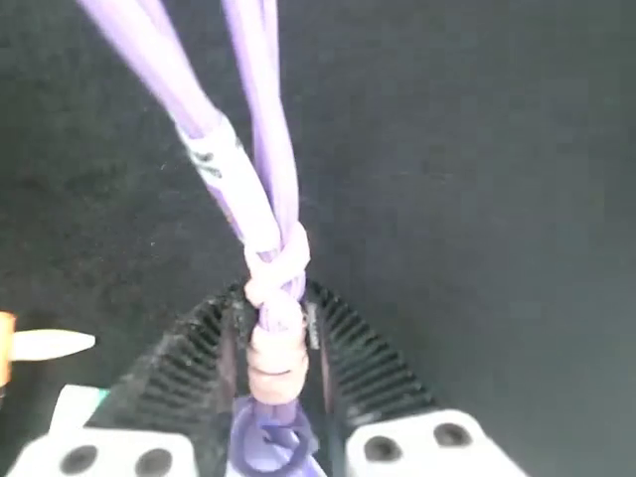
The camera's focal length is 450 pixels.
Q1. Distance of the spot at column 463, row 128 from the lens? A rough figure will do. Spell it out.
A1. twenty centimetres

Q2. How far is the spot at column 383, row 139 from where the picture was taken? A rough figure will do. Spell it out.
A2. nineteen centimetres

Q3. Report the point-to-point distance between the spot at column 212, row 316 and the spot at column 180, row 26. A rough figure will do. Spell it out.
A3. eleven centimetres

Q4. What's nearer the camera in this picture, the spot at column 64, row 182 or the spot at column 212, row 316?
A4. the spot at column 212, row 316

